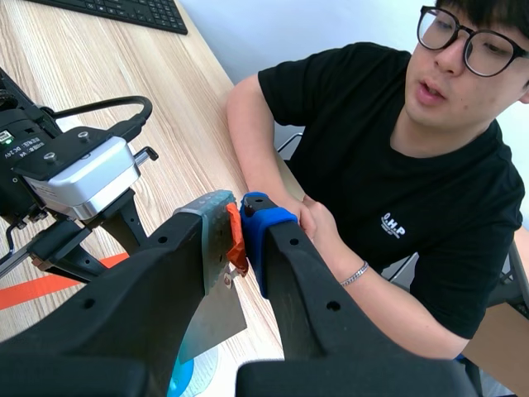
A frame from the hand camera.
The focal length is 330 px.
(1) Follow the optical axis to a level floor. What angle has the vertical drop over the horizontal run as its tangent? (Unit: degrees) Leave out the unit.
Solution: 43
